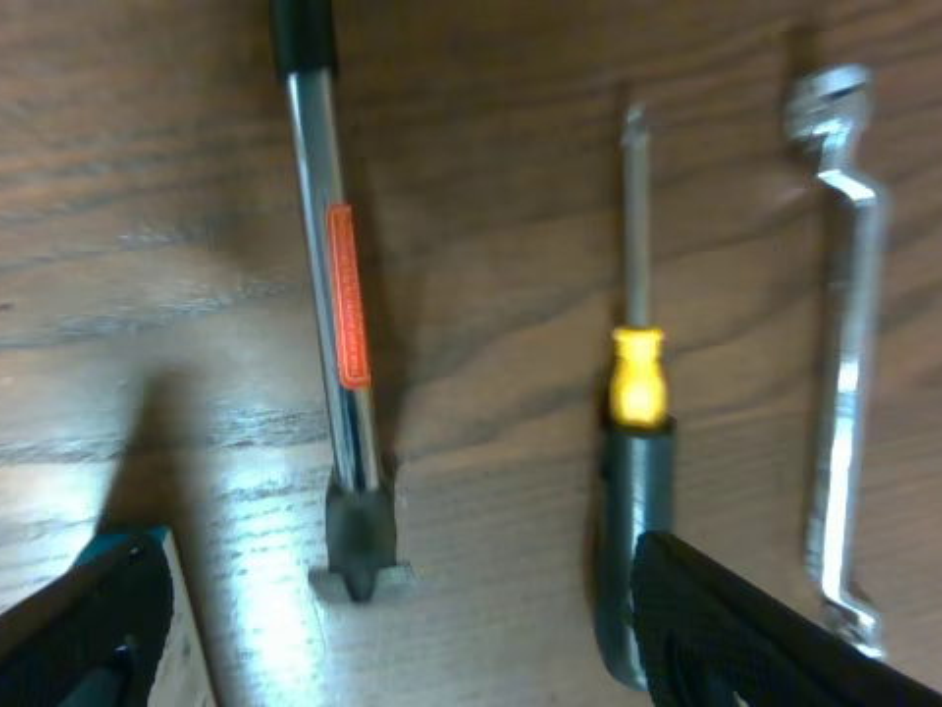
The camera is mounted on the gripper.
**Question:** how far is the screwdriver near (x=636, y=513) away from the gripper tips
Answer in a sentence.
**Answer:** The straight-line distance between the gripper tips and the screwdriver near (x=636, y=513) is 0.086 m.

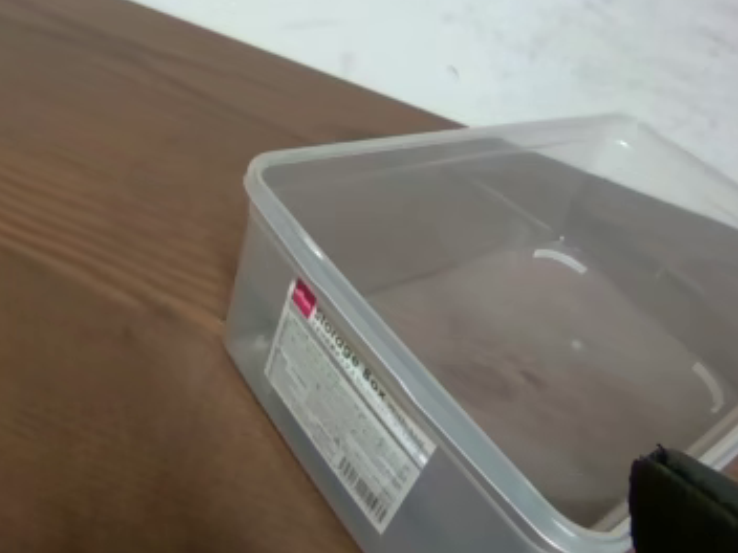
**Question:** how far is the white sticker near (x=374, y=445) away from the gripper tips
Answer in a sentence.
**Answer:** The straight-line distance between the gripper tips and the white sticker near (x=374, y=445) is 0.147 m.

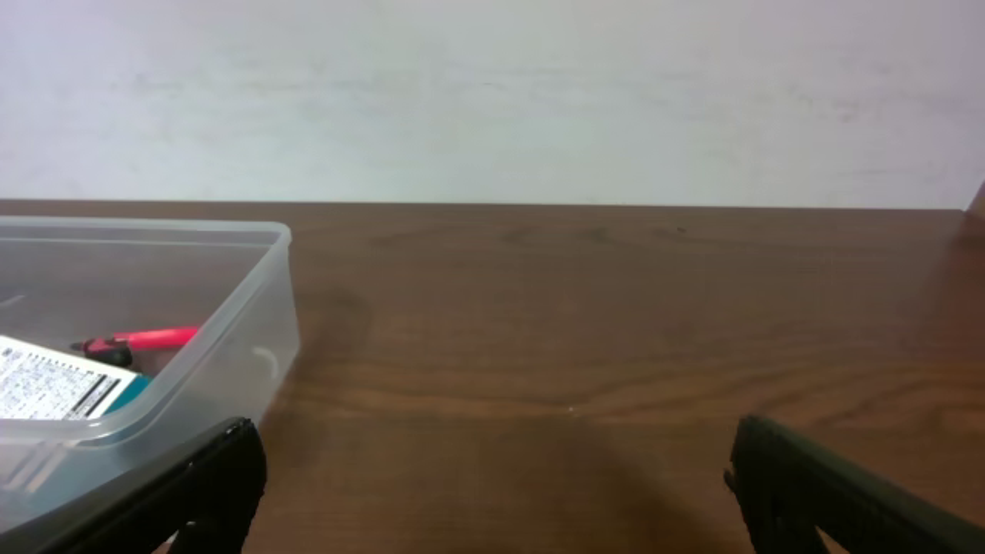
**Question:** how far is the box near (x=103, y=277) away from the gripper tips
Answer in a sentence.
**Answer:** The straight-line distance between the gripper tips and the box near (x=103, y=277) is 0.402 m.

